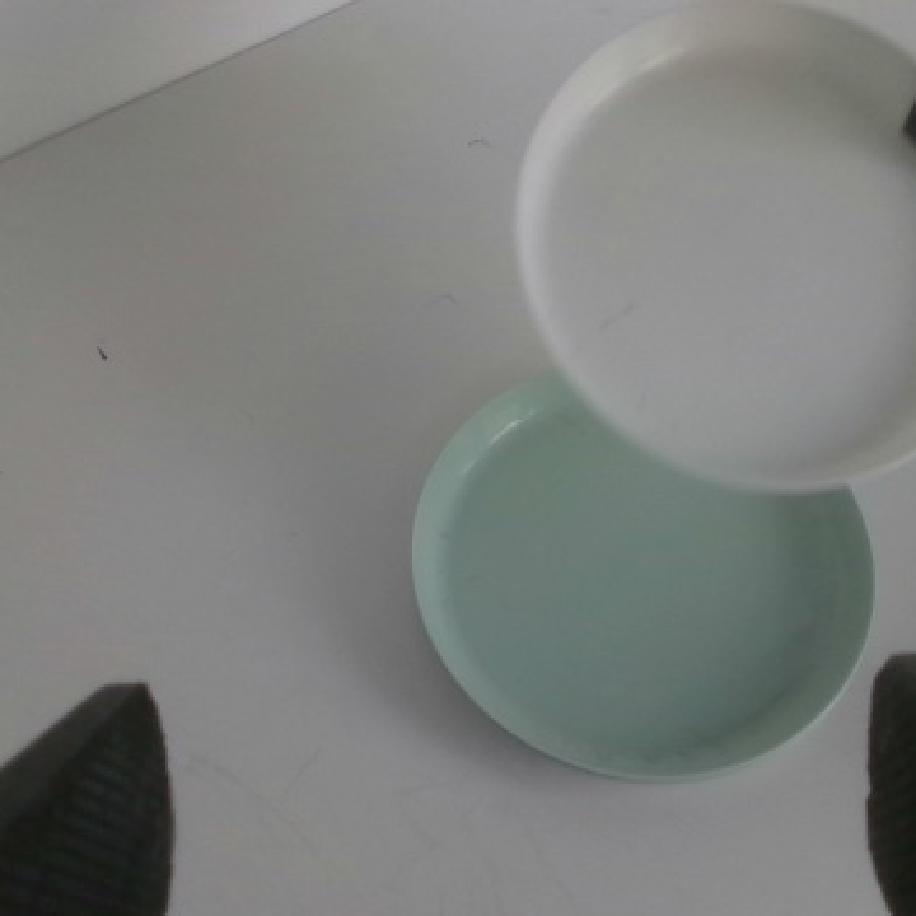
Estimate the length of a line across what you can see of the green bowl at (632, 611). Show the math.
Real span ≈ 18.4 cm
Edge pixels: (418, 514), (845, 681)
Span in the image = √((845 - 418)² + (681 - 514)²) = 458 px
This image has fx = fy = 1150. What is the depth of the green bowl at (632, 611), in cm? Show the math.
Depth = focal length · real span / span in the image = 1150 · 18.4 / 458 = 46.2 cm
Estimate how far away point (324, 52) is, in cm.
70.7
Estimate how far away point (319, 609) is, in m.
0.488
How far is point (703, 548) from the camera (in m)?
0.514
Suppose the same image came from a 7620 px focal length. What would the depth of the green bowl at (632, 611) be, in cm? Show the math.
Depth = focal length · real span / span in the image = 7620 · 18.4 / 458 = 306.1 cm
